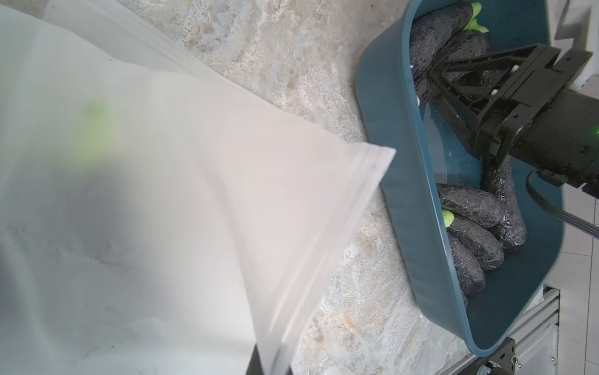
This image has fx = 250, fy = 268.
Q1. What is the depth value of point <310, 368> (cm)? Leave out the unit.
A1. 24.3

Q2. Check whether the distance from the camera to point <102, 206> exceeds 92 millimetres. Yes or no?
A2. Yes.

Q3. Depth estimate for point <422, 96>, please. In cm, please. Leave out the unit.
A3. 30.7

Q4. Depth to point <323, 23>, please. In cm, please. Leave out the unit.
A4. 24.5

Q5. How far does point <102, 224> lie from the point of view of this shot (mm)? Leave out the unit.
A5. 143

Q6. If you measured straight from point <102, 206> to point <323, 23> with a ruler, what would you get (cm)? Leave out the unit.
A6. 23.2

